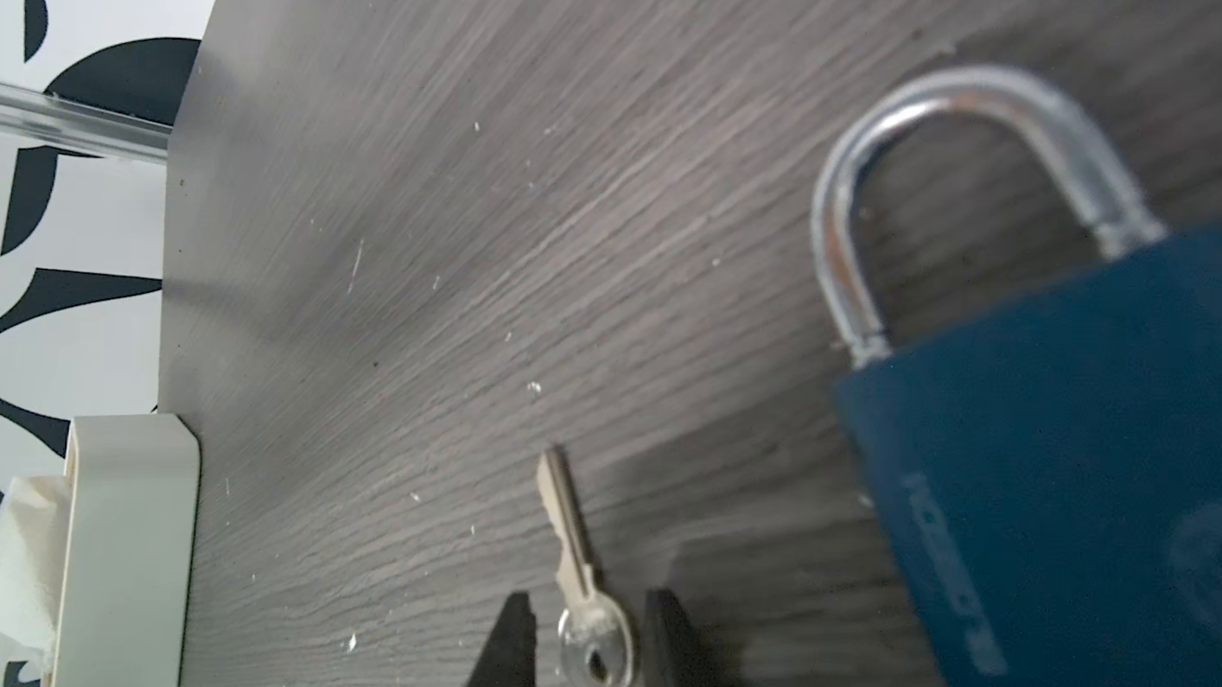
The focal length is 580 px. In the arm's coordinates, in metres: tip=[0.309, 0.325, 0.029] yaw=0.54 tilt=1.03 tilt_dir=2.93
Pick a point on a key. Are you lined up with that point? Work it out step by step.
Key: pixel (597, 637)
Spot straight below the gripper: (639, 602)
Gap right in the image: about -0.010 m
Gap up in the image: about -0.008 m
Image right, in the arm's axes = (cos(yaw), sin(yaw)) = (cos(0.54), sin(0.54)) = (0.858, 0.514)
Image up, in the arm's axes = (-sin(yaw), cos(yaw)) = (-0.514, 0.858)
Move = gap right * image right + gap up * image up = -0.010 * (0.858, 0.514) + (-0.008) * (-0.514, 0.858) = (-0.004, -0.012) m
New position = tip + move = (0.309, 0.325) + (-0.004, -0.012) = (0.305, 0.313) m
Length of the move = sqrt((-0.004)^2 + (-0.012)^2) = 0.013 m
Lined up (within 0.02 m)? 0.013 < 0.02, so yes
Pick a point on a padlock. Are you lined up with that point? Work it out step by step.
Padlock: pixel (1179, 561)
Spot straight below the gripper: (639, 602)
Gap right in the image: about 0.072 m
Gap up in the image: about 0.022 m
Image right, in the arm's axes = (cos(yaw), sin(yaw)) = (cos(0.54), sin(0.54)) = (0.858, 0.514)
Image up, in the arm's axes = (-sin(yaw), cos(yaw)) = (-0.514, 0.858)
Move = gap right * image right + gap up * image up = 0.072 * (0.858, 0.514) + 0.022 * (-0.514, 0.858) = (0.050, 0.056) m
New position = tip + move = (0.309, 0.325) + (0.050, 0.056) = (0.359, 0.381) m
Length of the move = sqrt(0.050^2 + 0.056^2) = 0.075 m
Lined up (within 0.02 m)? 0.075 >= 0.02, so no
